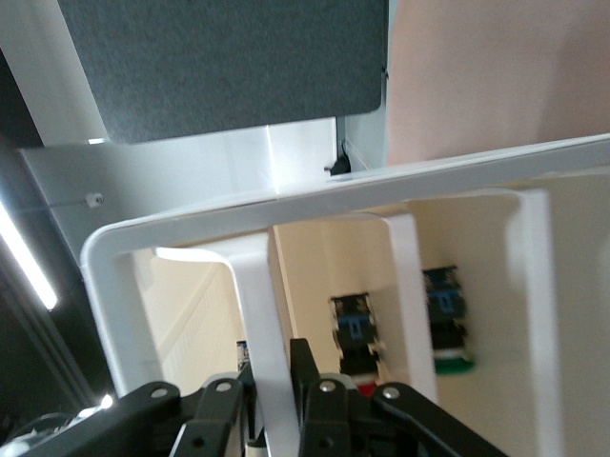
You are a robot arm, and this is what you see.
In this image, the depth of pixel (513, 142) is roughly 32.2 cm.
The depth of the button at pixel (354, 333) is 27.7 cm.
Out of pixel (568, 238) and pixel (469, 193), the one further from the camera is pixel (568, 238).
